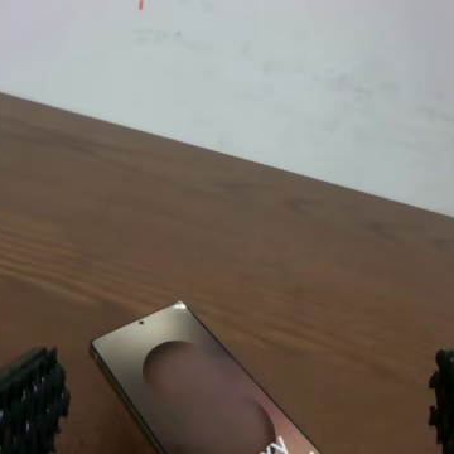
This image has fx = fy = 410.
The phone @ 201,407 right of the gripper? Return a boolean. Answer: False
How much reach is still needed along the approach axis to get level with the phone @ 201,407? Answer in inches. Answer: ~4.2 in
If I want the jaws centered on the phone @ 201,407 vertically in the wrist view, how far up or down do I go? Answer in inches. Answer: Down by 5.5 in
